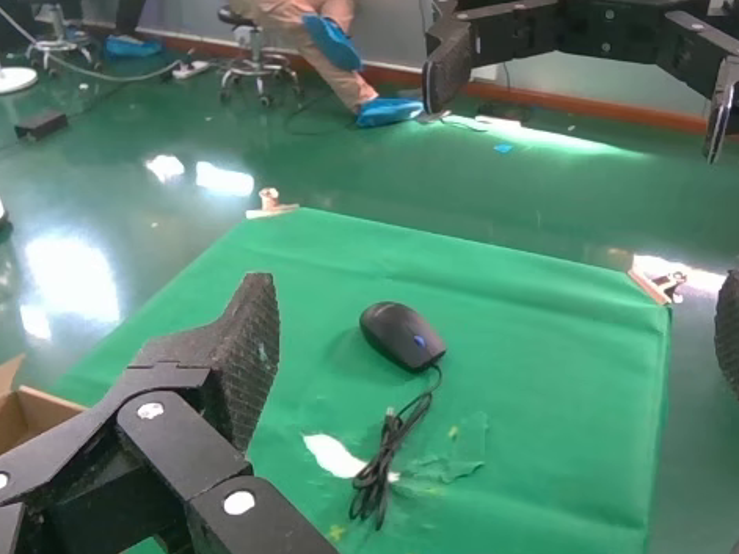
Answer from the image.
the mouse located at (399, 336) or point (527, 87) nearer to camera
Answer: mouse located at (399, 336)
